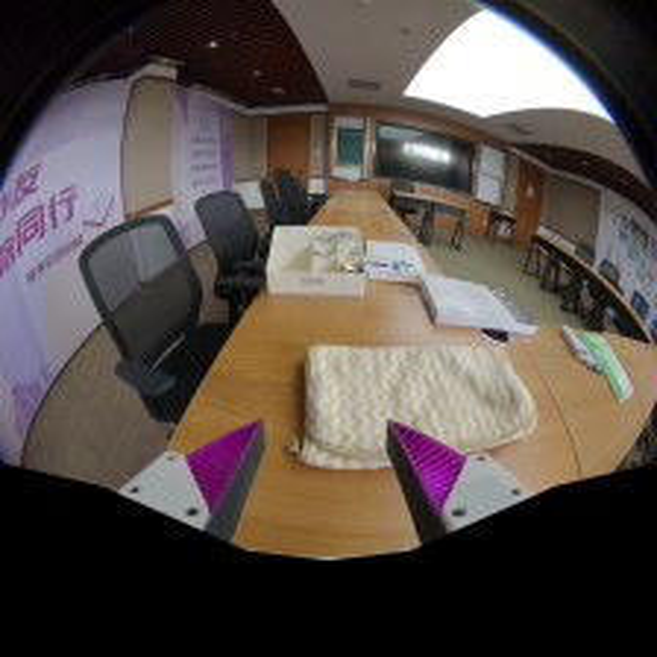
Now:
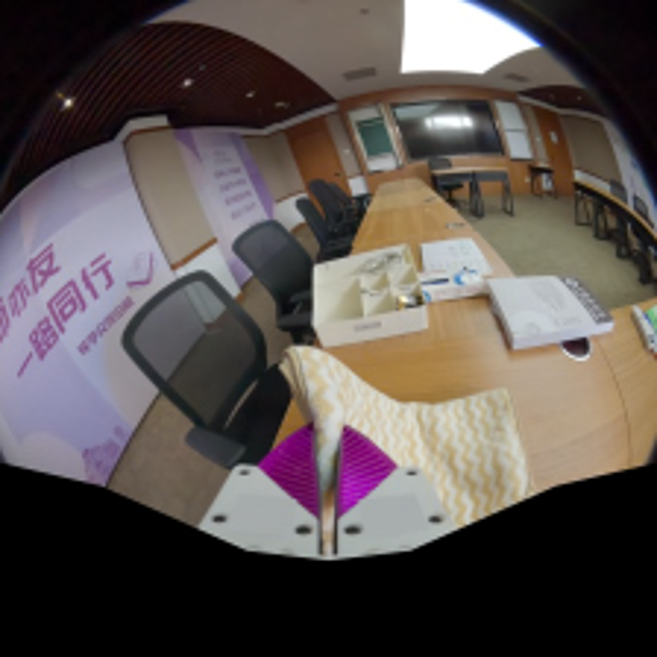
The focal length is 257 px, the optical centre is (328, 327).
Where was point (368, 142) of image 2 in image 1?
[341, 149]
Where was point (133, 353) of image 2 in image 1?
[87, 277]
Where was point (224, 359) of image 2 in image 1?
[162, 303]
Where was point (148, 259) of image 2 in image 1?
[108, 202]
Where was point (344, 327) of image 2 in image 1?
[293, 278]
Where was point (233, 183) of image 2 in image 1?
[204, 152]
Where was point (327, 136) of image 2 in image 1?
[305, 133]
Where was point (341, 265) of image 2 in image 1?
[299, 231]
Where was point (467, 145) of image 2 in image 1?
[436, 177]
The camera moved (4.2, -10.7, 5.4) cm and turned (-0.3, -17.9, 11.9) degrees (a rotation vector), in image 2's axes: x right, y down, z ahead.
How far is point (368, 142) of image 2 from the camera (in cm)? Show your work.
In image 1: (341, 149)
Lens distortion: too large to triangulate
Depth ≈ 419.6 cm
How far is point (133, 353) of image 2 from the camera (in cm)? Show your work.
In image 1: (87, 277)
Lens distortion: too large to triangulate
Depth ≈ 60.4 cm
